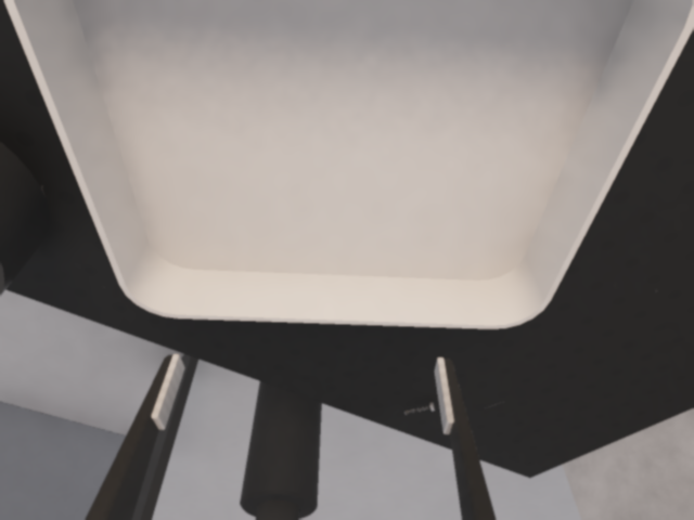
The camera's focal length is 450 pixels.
The bolt at (421, 408) and the tray at (347, 146): distance? Measure in inches.
Answer:
Straight line: 10.5 inches.
From the camera, how far is the surface at (442, 169)? Measure in inches.
Answer:
9.4 inches from the camera.
Camera distance of the tray at (347, 146)? Measure in inches.
Answer:
The depth is 9.1 inches.
